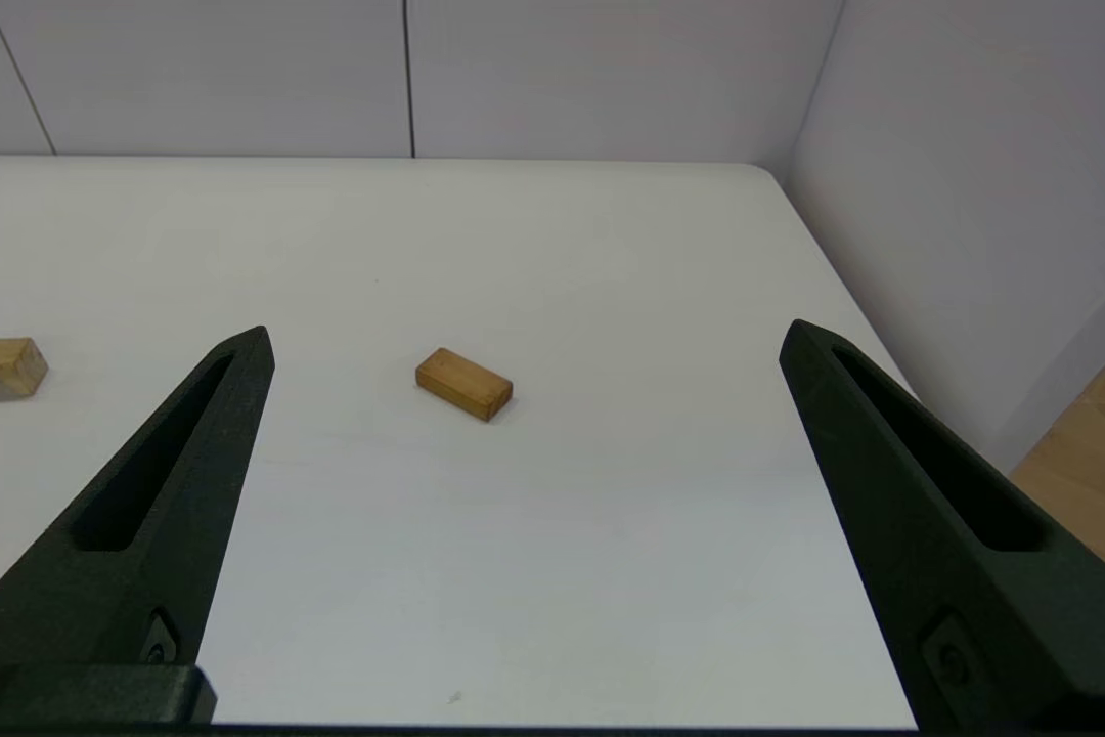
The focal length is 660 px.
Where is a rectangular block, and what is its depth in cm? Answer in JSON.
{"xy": [455, 380], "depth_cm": 40.1}
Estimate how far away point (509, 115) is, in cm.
61.6
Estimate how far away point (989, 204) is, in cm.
38.3
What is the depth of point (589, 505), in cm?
34.6
